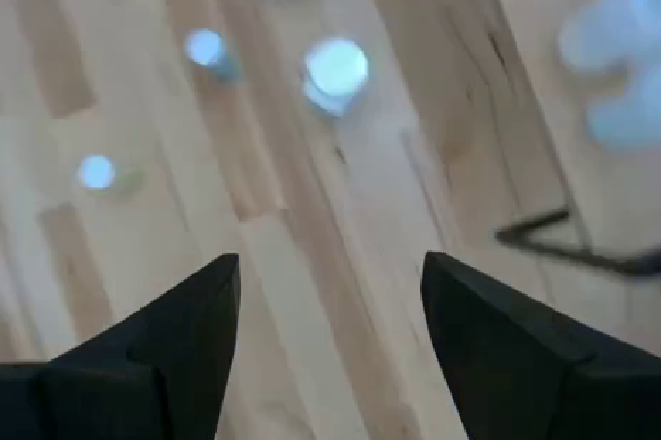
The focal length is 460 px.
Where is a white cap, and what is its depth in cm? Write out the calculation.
Location: (96, 169)
Edges: (78, 171), (113, 171)
Apparent span = 113 − 78 = 35 px
Physical span ≈ 2.8 cm
Distance = focal length × physical span / apparent span = 460 × 2.8 / 35 = 36.8 cm
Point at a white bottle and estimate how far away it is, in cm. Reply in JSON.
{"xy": [647, 14], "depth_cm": 19.1}
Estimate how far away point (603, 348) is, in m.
0.063
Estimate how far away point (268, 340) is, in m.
0.401
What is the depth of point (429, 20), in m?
0.390
